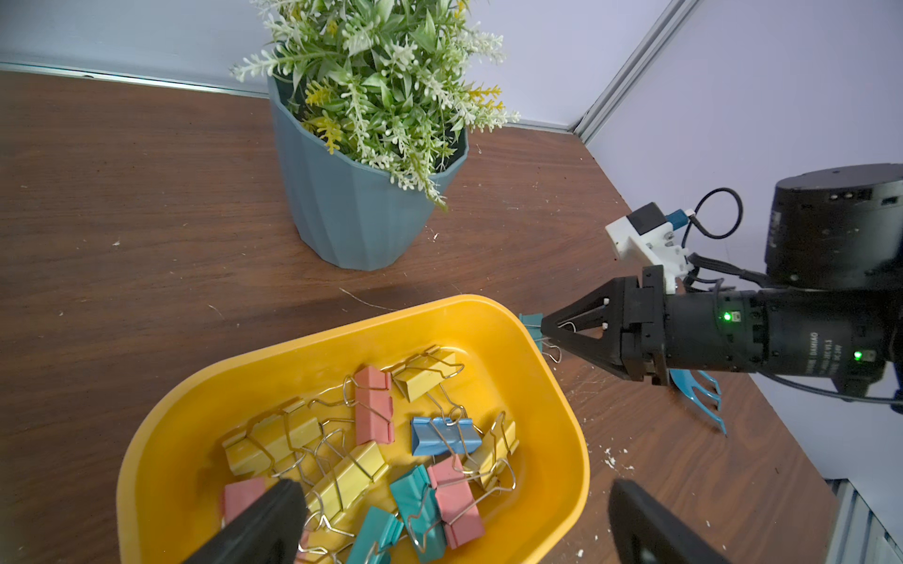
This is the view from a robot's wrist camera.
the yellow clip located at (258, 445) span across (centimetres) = 3.0
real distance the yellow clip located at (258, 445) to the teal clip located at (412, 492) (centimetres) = 10.1
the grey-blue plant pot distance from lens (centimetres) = 22.2
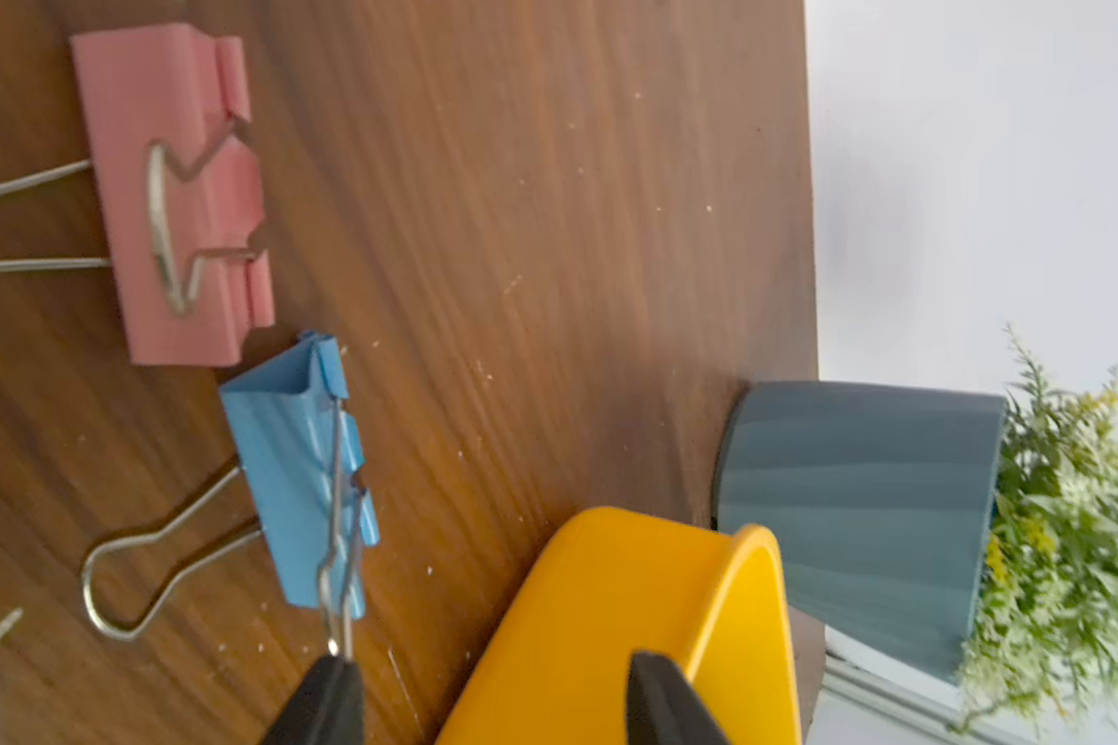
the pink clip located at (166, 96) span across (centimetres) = 2.8
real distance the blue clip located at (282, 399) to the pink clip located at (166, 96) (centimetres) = 5.6
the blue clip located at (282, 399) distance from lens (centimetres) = 13.3
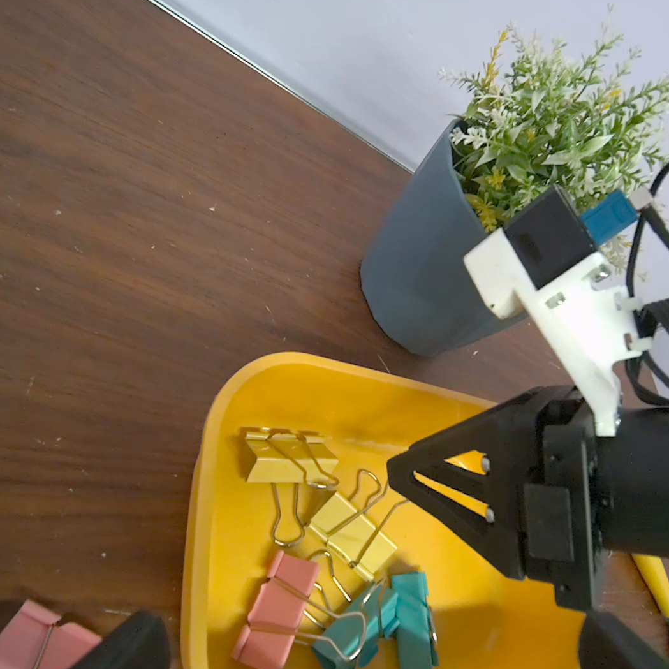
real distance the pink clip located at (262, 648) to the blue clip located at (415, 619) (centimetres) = 9.4
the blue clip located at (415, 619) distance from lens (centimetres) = 25.4
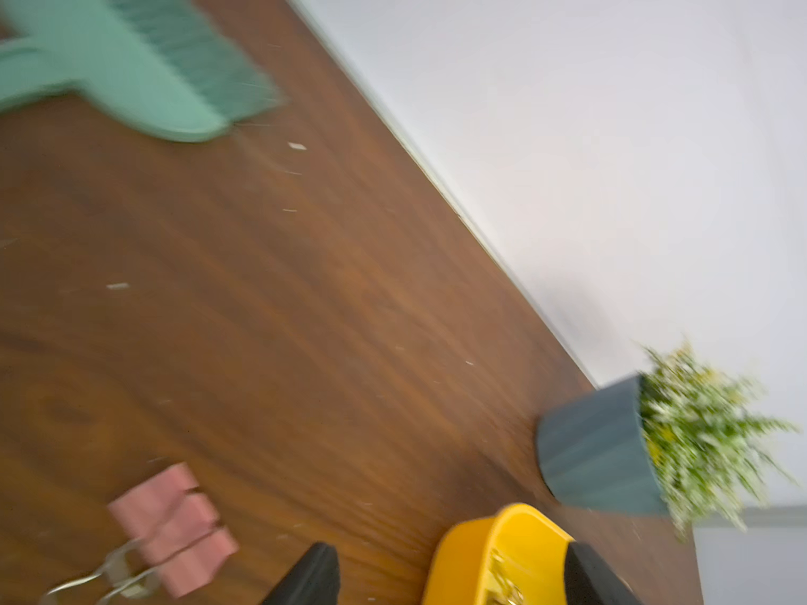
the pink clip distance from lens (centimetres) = 16.6
